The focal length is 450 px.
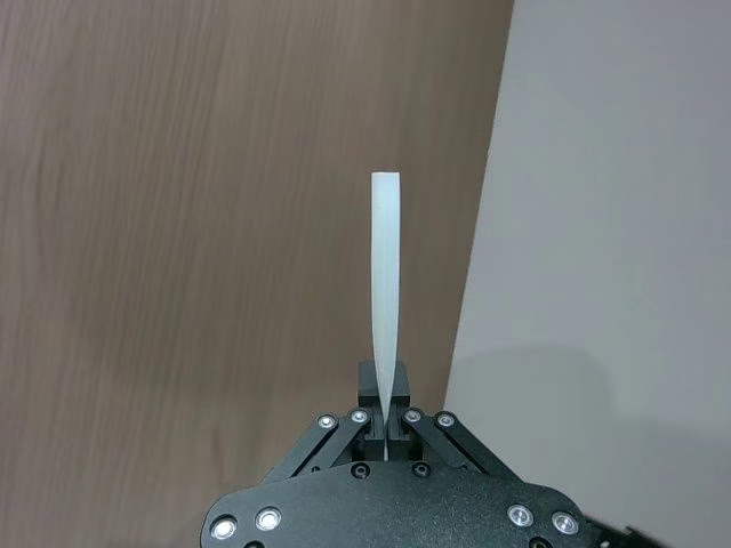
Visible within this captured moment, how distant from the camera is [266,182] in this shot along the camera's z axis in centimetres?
34.4

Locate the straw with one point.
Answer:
(387, 291)

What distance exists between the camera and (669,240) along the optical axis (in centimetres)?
51.4

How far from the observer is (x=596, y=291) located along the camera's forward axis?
1.865 feet

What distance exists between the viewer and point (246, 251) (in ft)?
1.126

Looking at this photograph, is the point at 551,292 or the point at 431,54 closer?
the point at 431,54

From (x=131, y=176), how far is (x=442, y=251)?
409mm

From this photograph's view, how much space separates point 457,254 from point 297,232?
1.016ft

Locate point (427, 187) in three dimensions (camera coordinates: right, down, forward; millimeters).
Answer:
(72, -108, 531)

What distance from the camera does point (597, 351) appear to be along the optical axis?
0.568m

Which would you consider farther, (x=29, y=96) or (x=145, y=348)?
(x=145, y=348)

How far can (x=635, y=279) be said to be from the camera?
539 mm

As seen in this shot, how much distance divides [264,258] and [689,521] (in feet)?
1.790

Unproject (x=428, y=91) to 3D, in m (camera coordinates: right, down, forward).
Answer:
(0.068, -0.204, 0.489)

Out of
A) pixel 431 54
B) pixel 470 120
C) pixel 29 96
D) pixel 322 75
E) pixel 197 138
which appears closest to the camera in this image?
pixel 29 96

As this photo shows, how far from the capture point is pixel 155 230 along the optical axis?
0.283 metres

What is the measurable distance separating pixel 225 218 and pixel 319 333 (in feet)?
0.507

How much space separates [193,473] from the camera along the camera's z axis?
34.6cm
